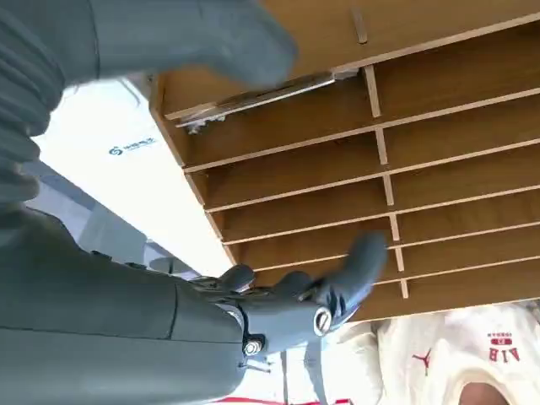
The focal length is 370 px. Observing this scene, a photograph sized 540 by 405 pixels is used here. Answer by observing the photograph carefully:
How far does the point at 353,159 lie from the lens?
0.616ft

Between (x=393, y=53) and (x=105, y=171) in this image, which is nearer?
(x=393, y=53)

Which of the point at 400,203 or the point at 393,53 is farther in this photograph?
the point at 400,203

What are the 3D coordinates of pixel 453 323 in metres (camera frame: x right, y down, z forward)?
(0.422, 0.278, 0.816)

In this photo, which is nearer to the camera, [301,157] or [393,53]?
[393,53]

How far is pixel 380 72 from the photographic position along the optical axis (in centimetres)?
18.1

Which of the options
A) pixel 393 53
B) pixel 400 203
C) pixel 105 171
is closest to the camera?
pixel 393 53

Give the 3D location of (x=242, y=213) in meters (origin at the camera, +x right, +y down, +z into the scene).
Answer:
(-0.016, 0.006, 0.220)

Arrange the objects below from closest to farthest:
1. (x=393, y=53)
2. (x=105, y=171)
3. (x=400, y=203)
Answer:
(x=393, y=53), (x=400, y=203), (x=105, y=171)

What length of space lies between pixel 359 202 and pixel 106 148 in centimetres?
17.3

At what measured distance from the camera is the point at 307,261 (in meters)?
0.219

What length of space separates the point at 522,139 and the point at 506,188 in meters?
0.027

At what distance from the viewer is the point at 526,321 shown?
2.643ft

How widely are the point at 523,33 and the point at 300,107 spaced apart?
0.110 meters

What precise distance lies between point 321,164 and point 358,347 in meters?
0.825

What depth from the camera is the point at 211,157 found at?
186 mm

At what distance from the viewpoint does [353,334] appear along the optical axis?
3.021 ft

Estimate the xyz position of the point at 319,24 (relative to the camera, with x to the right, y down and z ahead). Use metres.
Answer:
(0.023, -0.081, 0.165)

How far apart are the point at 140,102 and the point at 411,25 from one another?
151 mm

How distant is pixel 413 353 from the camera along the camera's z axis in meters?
0.825

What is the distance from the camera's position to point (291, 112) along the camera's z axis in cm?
18.5

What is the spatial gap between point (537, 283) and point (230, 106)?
212 mm

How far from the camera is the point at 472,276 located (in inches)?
9.13
